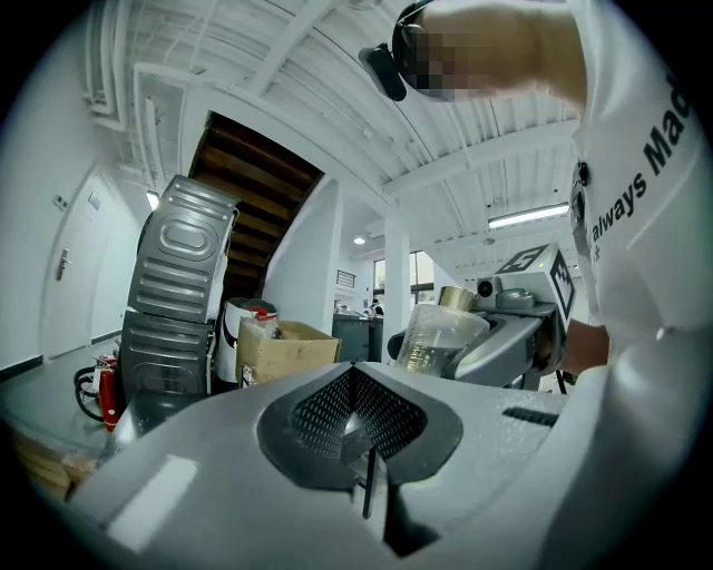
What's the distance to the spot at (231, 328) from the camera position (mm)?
1370 mm
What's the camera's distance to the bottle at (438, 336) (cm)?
11.1 cm
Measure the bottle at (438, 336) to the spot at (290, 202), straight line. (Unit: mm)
2149 mm
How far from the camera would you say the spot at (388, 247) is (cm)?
211.1 cm
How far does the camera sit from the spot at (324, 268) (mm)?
1456 mm
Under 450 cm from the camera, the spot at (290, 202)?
yep
